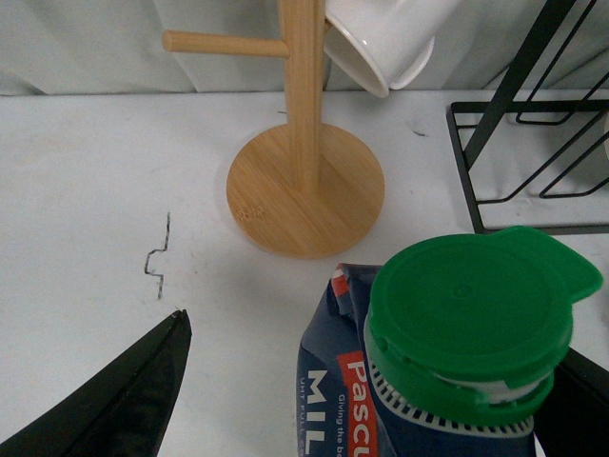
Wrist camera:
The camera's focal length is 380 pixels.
fingers-to-small white cup at pixel <379, 40> vertical offset, gripper frame ... Up 59 mm.
the small white cup at pixel <379, 40> lateral position vs fingertips ... Right 27 mm.
side offset from the gripper to the green cap ... Right 18 mm.
remaining stroke from the fingertips to the small white cup at pixel <379, 40> ... 124 mm.
